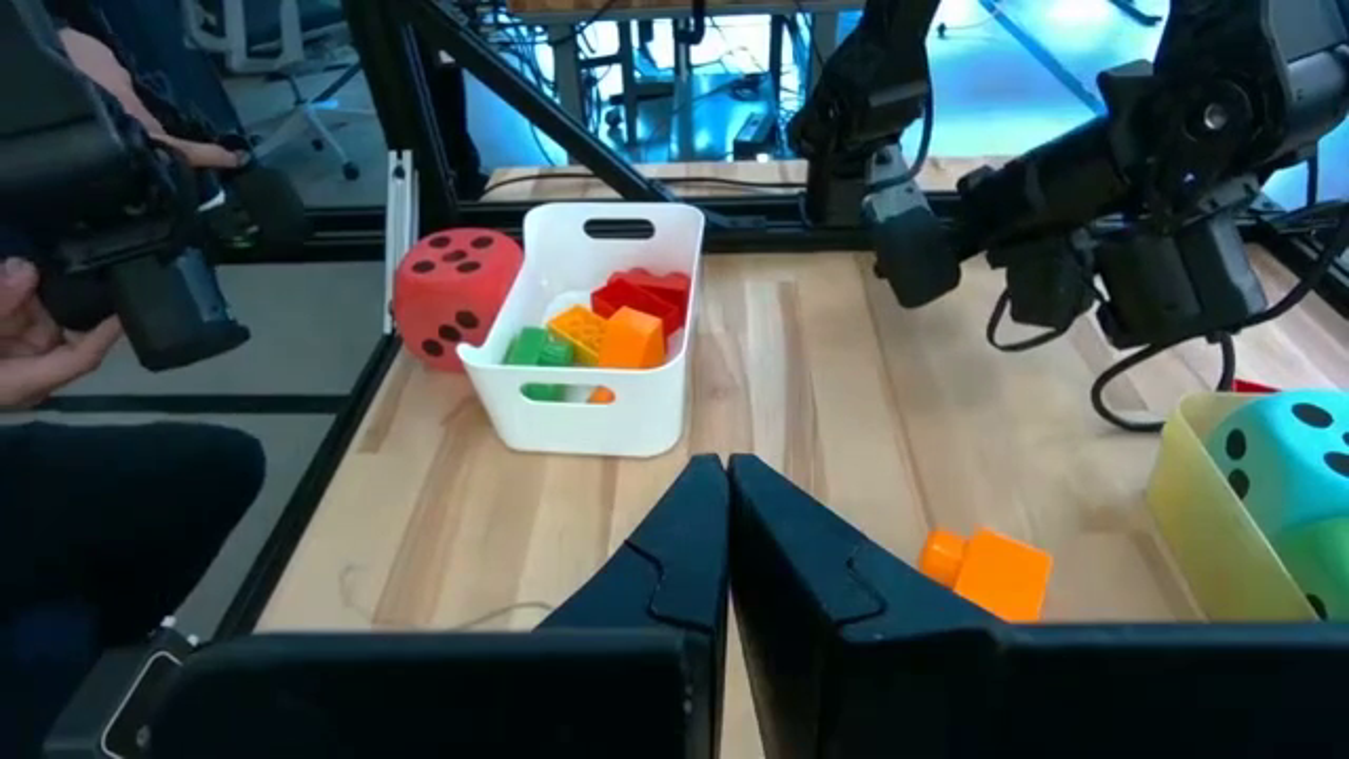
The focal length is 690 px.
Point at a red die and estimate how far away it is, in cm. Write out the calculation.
Position in the image: (460, 266)
Edge pixels: (416, 354), (478, 230)
Apparent size = sqrt((478 - 416)**2 + (354 - 230)**2) = 139 px
Real size ~ 10.2 cm
Depth = focal length * real size / apparent size = 690 * 10.2 / 139 = 50.6 cm
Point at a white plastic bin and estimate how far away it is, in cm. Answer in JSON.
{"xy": [635, 424], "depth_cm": 41.7}
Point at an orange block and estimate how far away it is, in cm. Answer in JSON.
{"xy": [991, 568], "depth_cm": 33.6}
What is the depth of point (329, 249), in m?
0.64
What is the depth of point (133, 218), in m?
0.29
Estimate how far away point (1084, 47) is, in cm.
330.9
